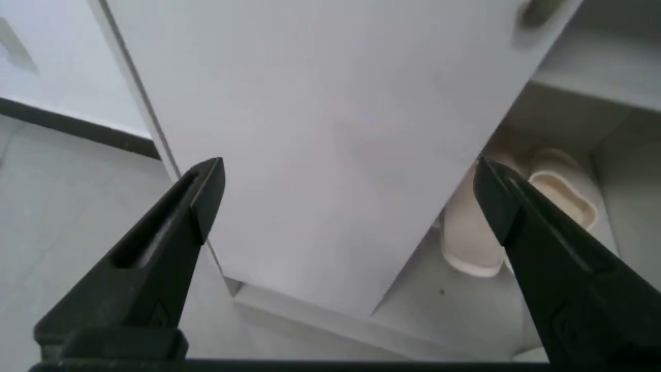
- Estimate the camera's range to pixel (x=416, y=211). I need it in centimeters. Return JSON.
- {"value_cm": 31.0}
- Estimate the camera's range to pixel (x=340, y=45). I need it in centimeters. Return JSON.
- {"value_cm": 20.7}
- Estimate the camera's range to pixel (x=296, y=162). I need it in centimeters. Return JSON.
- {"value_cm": 30.2}
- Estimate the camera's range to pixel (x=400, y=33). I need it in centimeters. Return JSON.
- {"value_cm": 19.2}
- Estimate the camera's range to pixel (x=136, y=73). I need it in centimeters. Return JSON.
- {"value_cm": 27.0}
